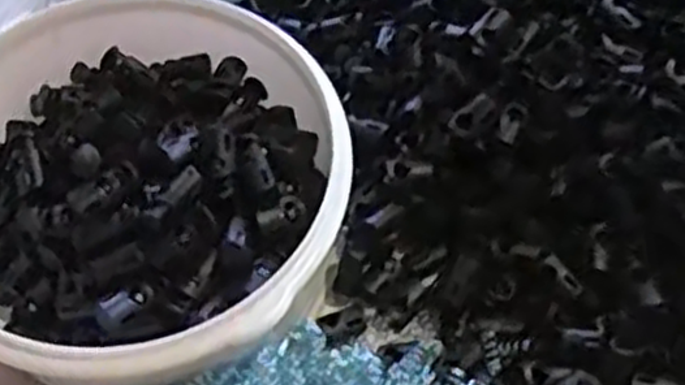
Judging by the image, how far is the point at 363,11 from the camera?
0.428 m

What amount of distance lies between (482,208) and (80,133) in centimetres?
16.4

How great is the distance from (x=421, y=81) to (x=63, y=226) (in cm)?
16.0

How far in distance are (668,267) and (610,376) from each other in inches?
1.89

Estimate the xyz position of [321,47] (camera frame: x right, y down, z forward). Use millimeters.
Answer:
(-10, -66, 426)

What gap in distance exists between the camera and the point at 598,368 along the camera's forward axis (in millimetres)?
349

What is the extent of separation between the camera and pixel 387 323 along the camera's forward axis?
0.381 metres

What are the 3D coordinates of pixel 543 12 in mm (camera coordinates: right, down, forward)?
(86, -77, 405)

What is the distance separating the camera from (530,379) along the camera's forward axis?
0.351 meters

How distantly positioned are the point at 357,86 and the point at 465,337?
0.389 feet

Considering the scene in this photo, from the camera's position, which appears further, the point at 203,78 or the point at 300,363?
the point at 203,78

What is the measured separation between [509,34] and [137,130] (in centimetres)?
16.1

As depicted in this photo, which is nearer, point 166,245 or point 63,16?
point 166,245

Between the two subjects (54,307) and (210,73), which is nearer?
(54,307)

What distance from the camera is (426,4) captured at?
42.0 cm

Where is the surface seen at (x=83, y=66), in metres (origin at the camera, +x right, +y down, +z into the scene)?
(-0.111, -0.054, 0.396)

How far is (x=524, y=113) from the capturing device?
385 millimetres

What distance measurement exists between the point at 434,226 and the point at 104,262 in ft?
0.444

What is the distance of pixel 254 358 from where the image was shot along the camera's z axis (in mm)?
347

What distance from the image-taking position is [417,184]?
38.8 cm

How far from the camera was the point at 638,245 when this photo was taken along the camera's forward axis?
14.45 inches
